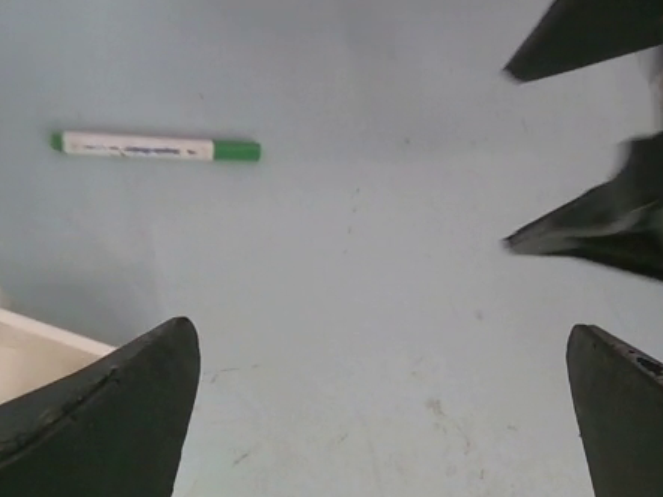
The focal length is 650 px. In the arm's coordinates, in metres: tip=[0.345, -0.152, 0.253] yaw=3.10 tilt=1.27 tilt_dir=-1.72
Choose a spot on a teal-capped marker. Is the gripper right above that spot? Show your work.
Teal-capped marker: at (77, 144)
Going straight down, the gripper lands at: (246, 441)
Offset right in the image: about -0.114 m
Offset up in the image: about 0.166 m
Image right, in the arm's axes = (cos(yaw), sin(yaw)) = (cos(3.10), sin(3.10)) = (-0.999, 0.042)
Image up, in the arm's axes = (-sin(yaw), cos(yaw)) = (-0.042, -0.999)
Move = offset right * image right + offset up * image up = -0.114 * (-0.999, 0.042) + 0.166 * (-0.042, -0.999) = (0.107, -0.171) m
New position = tip + move = (0.345, -0.152) + (0.107, -0.171) = (0.452, -0.323) m
Distance to move = sqrt(0.107^2 + (-0.171)^2) = 0.202 m
Lined up (within 0.02 m)? 0.202 >= 0.02, so no
